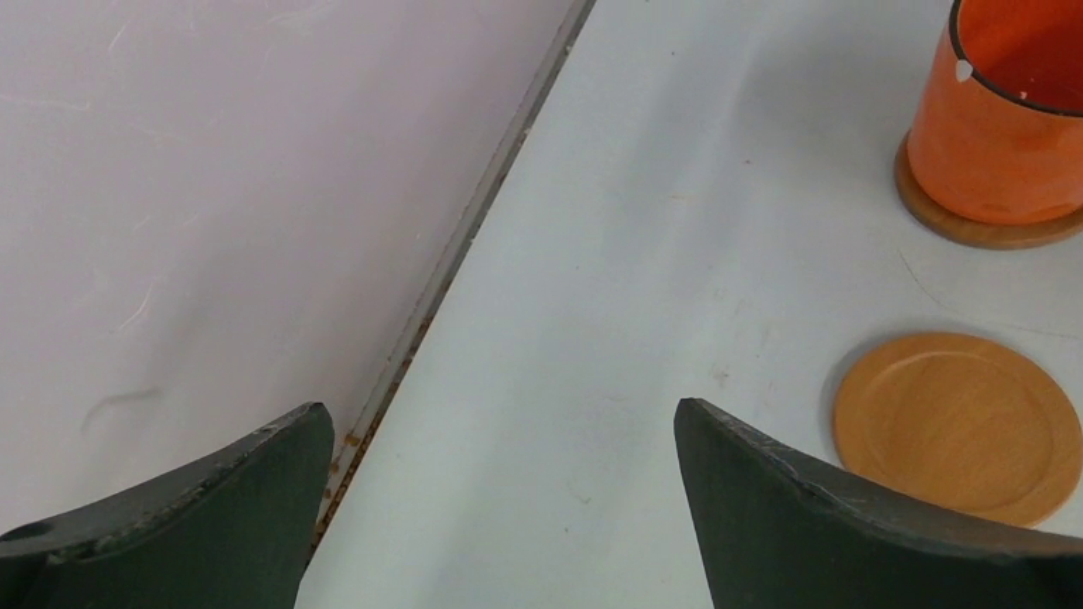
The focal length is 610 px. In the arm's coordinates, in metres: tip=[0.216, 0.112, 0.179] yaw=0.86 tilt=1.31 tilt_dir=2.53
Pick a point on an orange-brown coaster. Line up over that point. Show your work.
Orange-brown coaster: at (958, 424)
Going straight down, the gripper lands at: (625, 512)
Gap right in the picture ≈ 0.146 m
Gap up in the picture ≈ 0.027 m
Picture right, in the arm's axes = (cos(yaw), sin(yaw)) = (cos(0.86), sin(0.86)) = (0.652, 0.758)
Picture up, in the arm's axes = (-sin(yaw), cos(yaw)) = (-0.758, 0.652)
Move = gap right × picture right + gap up × picture up = 0.146 × (0.652, 0.758) + 0.027 × (-0.758, 0.652) = (0.075, 0.128) m
Target = tip + move = (0.216, 0.112) + (0.075, 0.128) = (0.291, 0.240) m
Distance to move = √(0.075² + 0.128²) = 0.148 m
Lined up to begin with (within 0.02 m)? 0.148 ≥ 0.02, so no
